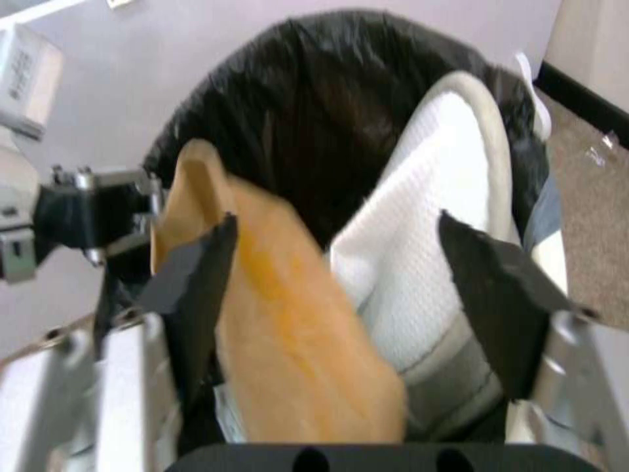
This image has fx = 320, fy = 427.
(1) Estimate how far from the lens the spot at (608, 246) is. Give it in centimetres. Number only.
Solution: 59.3
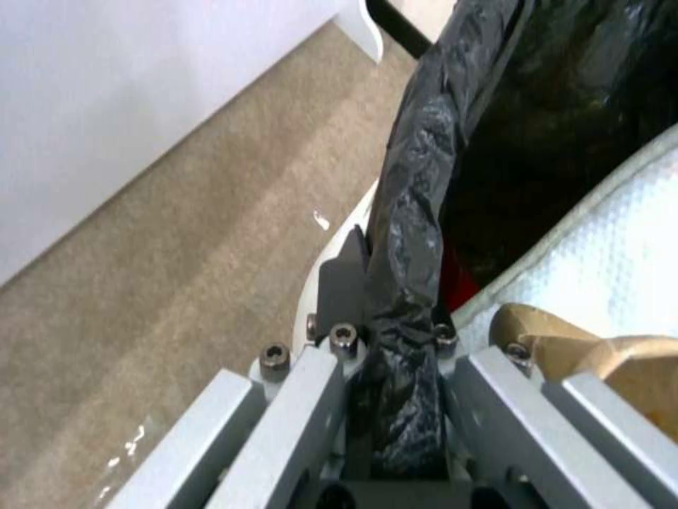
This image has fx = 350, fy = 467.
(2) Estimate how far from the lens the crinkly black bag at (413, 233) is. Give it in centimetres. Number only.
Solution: 10.0
